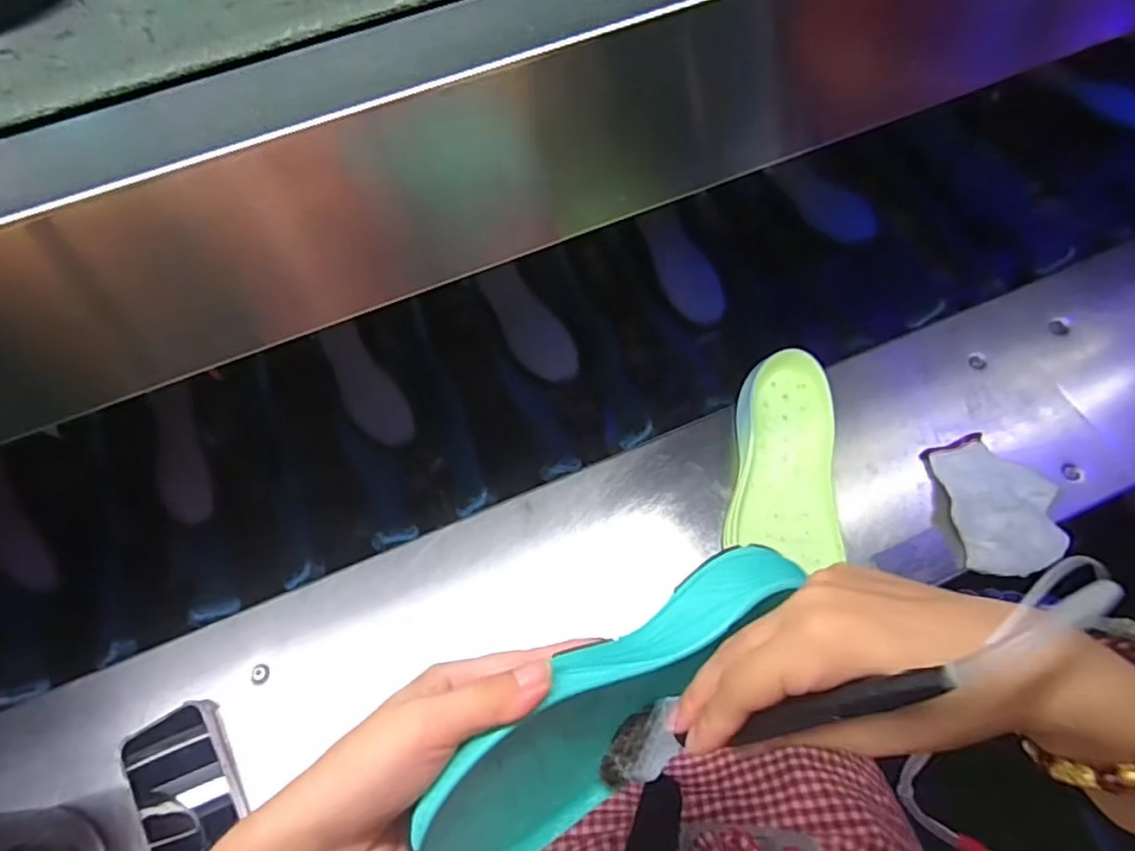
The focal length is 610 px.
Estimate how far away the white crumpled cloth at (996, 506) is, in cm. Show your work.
Edge pixels: (921, 454), (1065, 555)
Actual size ≈ 16.6 cm
Size in pixels = √((1065 - 921)² + (555 - 454)²) = 176 px
Distance = focal length × actual size / size in pixels = 610 × 16.6 / 176 = 57.5 cm
